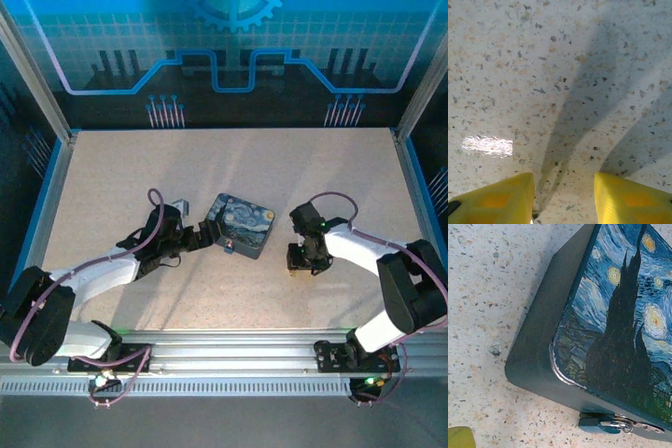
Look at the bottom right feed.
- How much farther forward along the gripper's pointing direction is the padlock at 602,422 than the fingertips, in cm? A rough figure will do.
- 6 cm more.
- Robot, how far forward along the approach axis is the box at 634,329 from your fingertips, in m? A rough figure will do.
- Approx. 0.06 m.
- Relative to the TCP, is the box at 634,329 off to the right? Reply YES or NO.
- YES.
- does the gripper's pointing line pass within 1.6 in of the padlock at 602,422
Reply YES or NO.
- NO.
